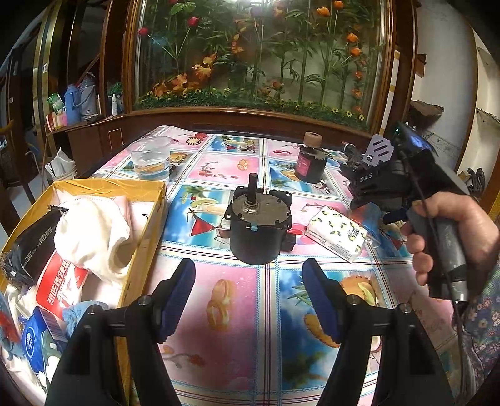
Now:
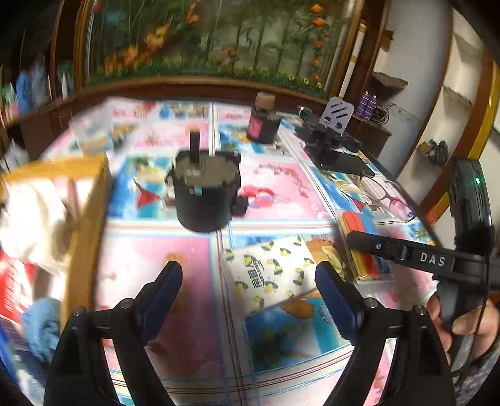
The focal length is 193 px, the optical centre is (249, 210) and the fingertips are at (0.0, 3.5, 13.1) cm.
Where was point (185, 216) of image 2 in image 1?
[238, 248]
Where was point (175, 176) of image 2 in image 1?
[233, 212]
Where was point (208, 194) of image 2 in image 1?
[262, 230]
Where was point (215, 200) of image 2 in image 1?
[267, 237]
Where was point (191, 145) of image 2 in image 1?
[249, 185]
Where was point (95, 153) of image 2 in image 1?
[151, 177]
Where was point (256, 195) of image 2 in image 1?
[302, 232]
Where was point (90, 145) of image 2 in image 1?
[146, 169]
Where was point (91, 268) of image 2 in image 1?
[144, 283]
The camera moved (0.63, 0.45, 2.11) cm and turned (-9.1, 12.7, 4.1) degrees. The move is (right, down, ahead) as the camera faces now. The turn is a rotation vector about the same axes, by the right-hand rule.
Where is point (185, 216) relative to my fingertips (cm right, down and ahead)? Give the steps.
Match in image 1: (238, 248)
Lens distortion: too large to triangulate
Depth ≈ 17.1 cm
Right of the camera = (x - centre x) · depth / focal length = (185 - 249) · 17.1 / 193 = -5.7 cm
Down from the camera = (y - centre y) · depth / focal length = (216 - 210) · 17.1 / 193 = 0.5 cm
From the fingertips = (right, down, depth) - fingertips = (-5.7, 0.5, 17.1) - (0.0, 3.5, 13.1) = (-5.7, -3.0, 4.0) cm
Between the fingers? no
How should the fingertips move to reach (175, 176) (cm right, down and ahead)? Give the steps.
Match in image 1: (233, 212)
Lens distortion: too large to triangulate
Depth ≈ 14.8 cm
Right of the camera ≈ -6.0 cm
Down from the camera ≈ -2.7 cm
From the fingertips = (right, down, depth) - fingertips = (-6.0, -2.7, 14.8) - (0.0, 3.5, 13.1) = (-6.0, -6.2, 1.7) cm
Between the fingers? no
